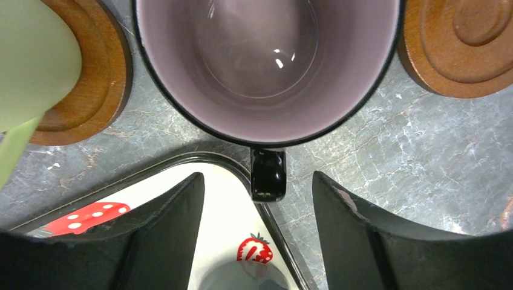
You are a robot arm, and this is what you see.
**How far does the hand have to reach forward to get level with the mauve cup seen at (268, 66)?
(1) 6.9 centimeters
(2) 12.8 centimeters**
1

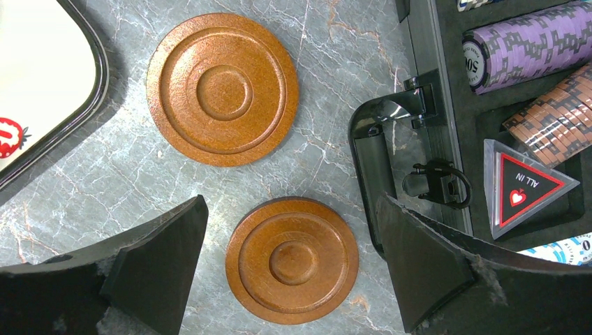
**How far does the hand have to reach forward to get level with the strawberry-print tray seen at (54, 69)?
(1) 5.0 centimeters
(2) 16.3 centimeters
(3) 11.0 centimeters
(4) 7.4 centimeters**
3

